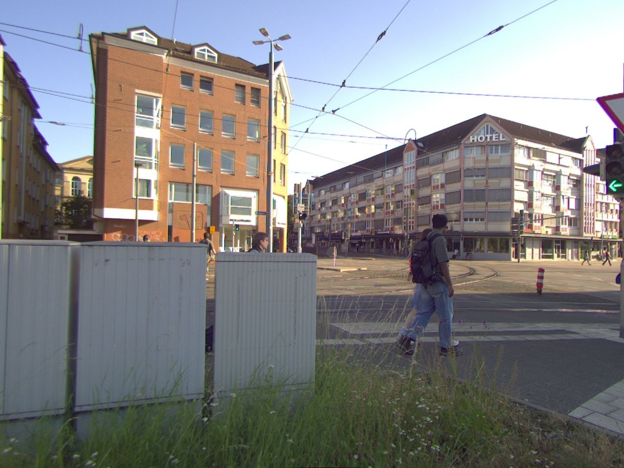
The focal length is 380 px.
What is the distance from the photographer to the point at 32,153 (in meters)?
44.6

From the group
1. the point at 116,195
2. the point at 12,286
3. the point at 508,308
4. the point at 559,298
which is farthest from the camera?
the point at 116,195

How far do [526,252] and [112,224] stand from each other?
5274 centimetres

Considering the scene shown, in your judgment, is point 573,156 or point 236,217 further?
point 573,156

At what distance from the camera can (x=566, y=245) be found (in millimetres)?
59502

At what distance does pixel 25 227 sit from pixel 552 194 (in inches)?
2736

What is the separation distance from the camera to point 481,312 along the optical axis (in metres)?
7.97

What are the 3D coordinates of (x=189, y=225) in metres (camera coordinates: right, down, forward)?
(-10.74, -0.72, 34.13)

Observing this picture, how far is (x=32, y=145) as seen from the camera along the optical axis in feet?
146

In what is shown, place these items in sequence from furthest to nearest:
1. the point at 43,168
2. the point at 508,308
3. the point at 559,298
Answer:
1. the point at 43,168
2. the point at 559,298
3. the point at 508,308

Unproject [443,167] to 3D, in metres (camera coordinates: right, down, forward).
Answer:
(20.11, -9.79, 58.06)

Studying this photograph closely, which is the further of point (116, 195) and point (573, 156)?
point (573, 156)

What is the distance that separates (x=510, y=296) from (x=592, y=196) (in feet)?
218

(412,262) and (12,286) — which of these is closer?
(12,286)

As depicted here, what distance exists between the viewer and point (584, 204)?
60.8 metres

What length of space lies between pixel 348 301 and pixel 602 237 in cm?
7141

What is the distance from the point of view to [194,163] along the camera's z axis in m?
34.3

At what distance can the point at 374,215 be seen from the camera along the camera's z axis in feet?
250

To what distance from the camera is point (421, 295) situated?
16.4ft

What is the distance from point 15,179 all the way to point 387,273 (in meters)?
35.5

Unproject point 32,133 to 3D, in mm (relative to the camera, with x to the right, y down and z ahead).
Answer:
(-33027, -11424, 46786)

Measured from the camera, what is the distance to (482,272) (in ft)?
67.3

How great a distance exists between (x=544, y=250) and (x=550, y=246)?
1.77m
